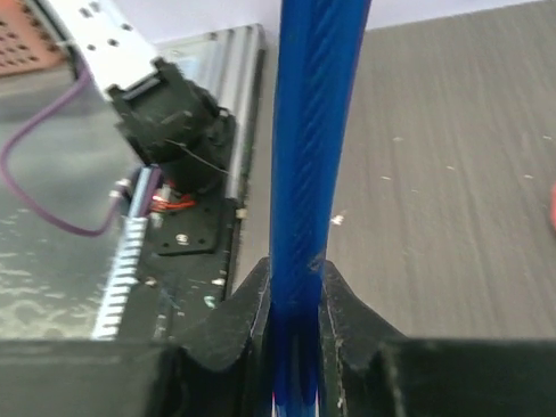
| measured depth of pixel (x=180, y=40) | 73.0 cm |
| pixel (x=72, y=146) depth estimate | 63.4 cm |
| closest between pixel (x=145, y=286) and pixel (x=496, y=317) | pixel (x=496, y=317) |
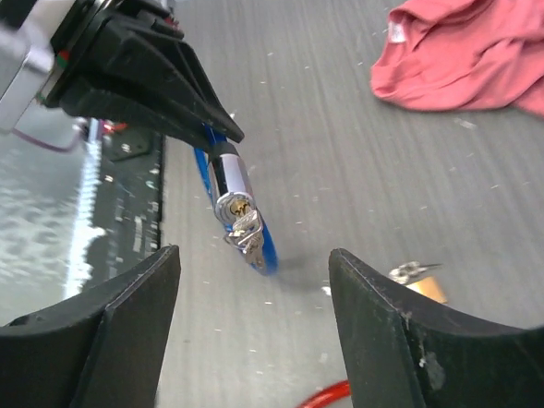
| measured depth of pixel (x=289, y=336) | 35.7 cm |
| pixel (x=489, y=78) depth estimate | 38.2 cm |
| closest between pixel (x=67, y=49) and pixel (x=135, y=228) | pixel (x=67, y=49) |
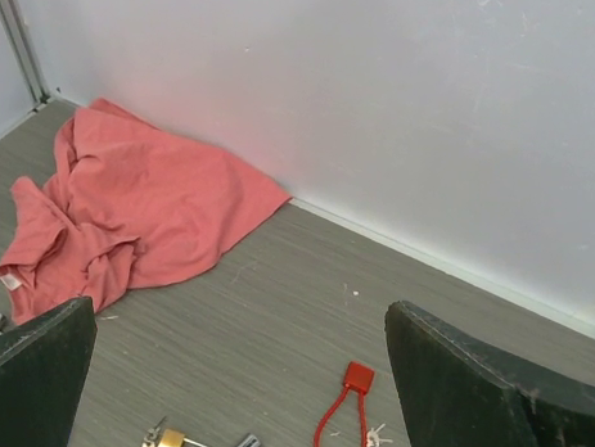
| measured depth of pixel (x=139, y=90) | 88.5 cm |
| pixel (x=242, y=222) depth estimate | 80.7 cm |
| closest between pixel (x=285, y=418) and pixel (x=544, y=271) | pixel (x=285, y=418) |
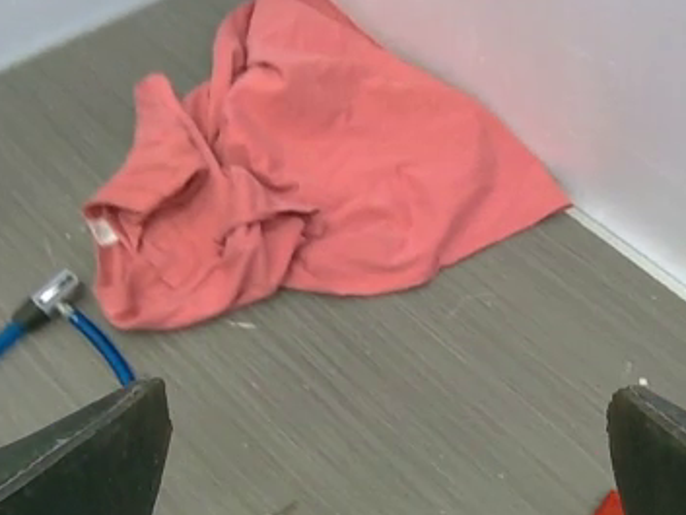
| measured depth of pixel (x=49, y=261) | 71.0 cm |
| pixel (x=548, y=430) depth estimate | 62.1 cm |
